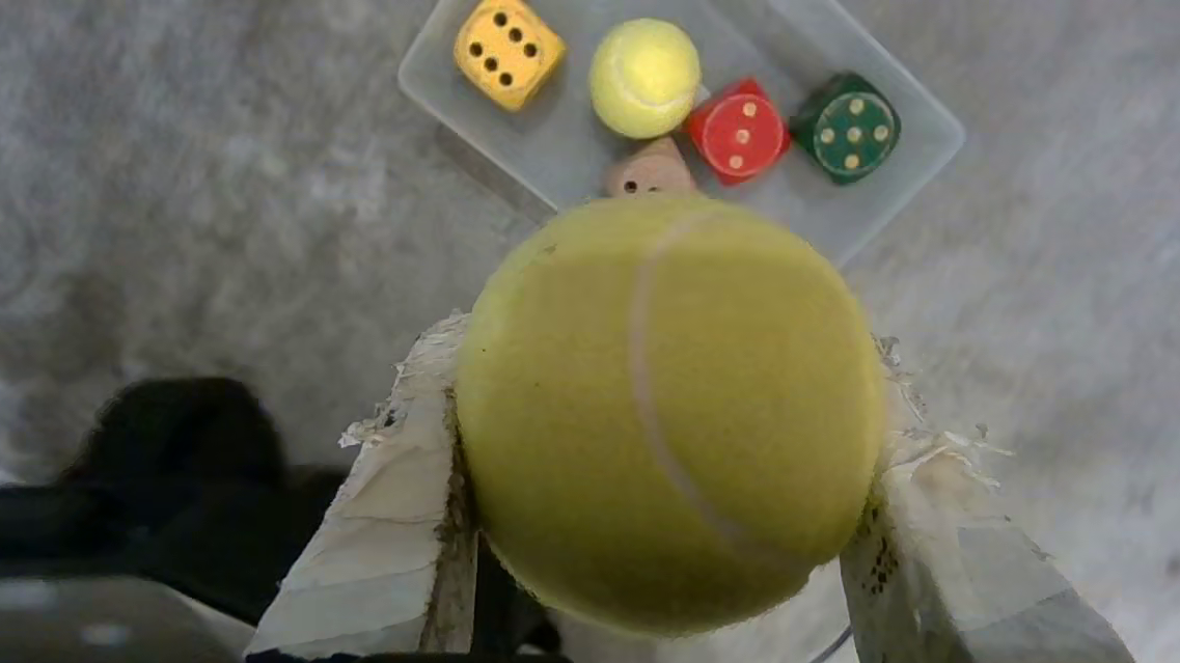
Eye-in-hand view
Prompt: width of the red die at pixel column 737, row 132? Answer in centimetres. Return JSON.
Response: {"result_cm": 4.7}

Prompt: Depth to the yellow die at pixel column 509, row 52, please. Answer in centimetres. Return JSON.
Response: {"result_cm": 36.6}

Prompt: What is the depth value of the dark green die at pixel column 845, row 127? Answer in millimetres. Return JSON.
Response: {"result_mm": 376}

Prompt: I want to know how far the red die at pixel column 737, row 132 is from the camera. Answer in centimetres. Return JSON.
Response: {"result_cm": 37.9}

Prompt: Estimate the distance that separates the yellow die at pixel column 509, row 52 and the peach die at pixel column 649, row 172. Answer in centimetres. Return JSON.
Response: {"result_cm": 10.1}

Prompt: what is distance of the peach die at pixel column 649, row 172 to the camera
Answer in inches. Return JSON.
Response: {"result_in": 15.3}

